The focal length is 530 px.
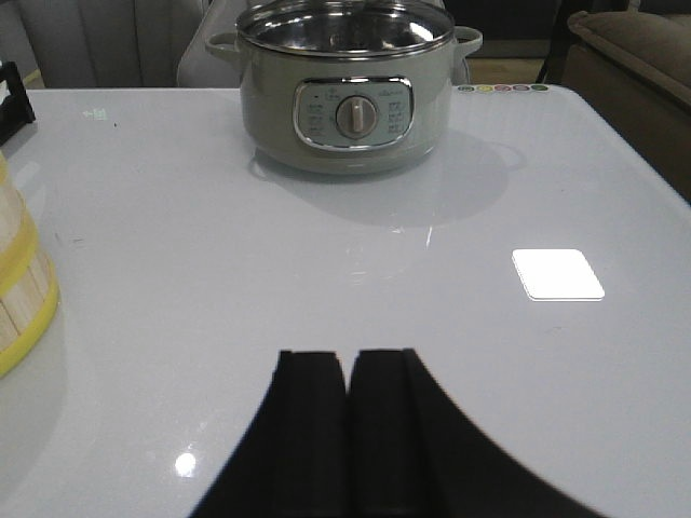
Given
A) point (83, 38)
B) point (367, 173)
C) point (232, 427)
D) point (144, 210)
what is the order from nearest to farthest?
point (232, 427) < point (144, 210) < point (367, 173) < point (83, 38)

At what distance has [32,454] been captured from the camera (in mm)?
328

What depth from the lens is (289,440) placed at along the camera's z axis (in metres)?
0.087

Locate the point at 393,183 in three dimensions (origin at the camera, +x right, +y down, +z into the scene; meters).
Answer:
(0.057, -0.070, 0.591)

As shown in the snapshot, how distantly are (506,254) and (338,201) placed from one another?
0.592 ft

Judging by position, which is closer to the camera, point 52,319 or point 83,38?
point 52,319

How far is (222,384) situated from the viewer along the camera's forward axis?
0.371 metres

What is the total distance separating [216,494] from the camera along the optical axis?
0.238ft

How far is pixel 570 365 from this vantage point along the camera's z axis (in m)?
0.382

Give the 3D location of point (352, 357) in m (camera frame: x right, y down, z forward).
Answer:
(0.008, 0.080, 0.384)

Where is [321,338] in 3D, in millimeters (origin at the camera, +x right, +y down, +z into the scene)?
(-16, 69, 402)

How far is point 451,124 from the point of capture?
717 millimetres

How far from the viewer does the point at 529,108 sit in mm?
761

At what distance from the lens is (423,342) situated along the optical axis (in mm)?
396

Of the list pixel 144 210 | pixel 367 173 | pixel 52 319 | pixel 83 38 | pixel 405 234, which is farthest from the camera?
pixel 83 38

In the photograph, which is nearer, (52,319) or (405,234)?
(52,319)

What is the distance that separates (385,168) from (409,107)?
2.90 inches

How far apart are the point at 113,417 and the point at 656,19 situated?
154.4cm

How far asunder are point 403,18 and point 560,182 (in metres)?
0.262

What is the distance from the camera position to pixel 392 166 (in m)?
0.584

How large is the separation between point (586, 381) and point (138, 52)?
4.570 ft

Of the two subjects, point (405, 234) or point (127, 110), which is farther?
point (127, 110)

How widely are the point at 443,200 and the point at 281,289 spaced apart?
0.215 meters
